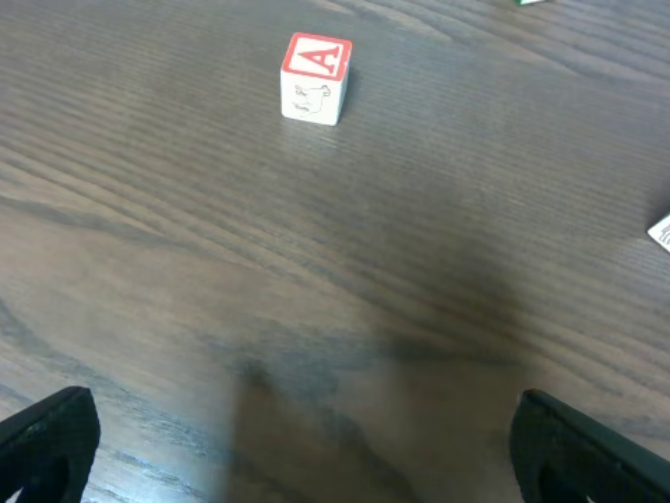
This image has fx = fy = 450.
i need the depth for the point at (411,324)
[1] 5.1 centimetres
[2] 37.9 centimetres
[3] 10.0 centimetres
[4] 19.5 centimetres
4
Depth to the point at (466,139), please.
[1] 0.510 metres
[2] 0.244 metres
2
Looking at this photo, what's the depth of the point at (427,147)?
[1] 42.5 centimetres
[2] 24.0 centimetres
2
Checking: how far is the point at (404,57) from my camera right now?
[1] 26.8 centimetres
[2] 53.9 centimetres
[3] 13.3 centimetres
1
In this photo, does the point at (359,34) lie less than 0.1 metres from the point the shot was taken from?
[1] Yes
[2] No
2
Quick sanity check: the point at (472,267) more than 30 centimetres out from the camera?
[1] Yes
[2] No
2
